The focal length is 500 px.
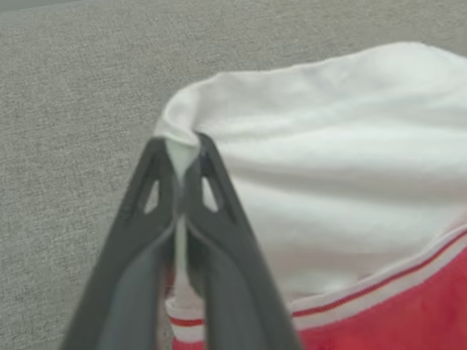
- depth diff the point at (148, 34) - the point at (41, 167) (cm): 6.6
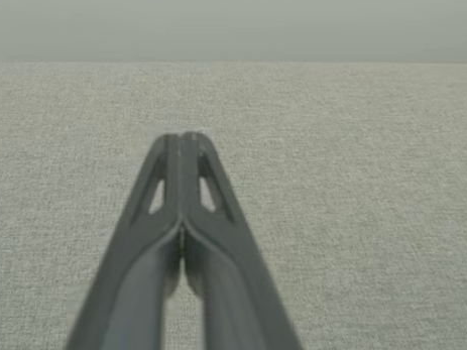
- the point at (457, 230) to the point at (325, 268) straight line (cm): 8.2
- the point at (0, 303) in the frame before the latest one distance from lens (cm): 20.0
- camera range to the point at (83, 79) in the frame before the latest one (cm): 26.9
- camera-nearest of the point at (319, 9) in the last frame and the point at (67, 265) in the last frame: point at (67, 265) in the last frame
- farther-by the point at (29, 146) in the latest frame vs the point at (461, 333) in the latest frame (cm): 6.6
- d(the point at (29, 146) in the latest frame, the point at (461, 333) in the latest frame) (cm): 25.8
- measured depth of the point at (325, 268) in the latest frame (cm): 26.2
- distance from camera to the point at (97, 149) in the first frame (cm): 24.5
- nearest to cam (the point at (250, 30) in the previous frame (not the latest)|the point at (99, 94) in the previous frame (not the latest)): point at (99, 94) in the previous frame (not the latest)
